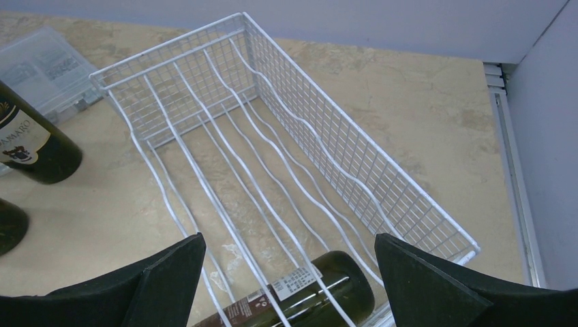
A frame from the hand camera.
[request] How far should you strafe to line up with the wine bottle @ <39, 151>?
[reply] 32.6 cm to the left
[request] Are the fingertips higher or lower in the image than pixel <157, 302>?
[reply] higher
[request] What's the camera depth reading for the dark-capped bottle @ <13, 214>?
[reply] 37.5 cm
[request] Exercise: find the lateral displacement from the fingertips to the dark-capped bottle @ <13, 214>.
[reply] 35.6 cm to the left
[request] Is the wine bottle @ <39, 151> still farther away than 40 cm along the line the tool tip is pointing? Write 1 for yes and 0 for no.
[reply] 0
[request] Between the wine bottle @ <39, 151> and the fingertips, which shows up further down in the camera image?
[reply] the fingertips
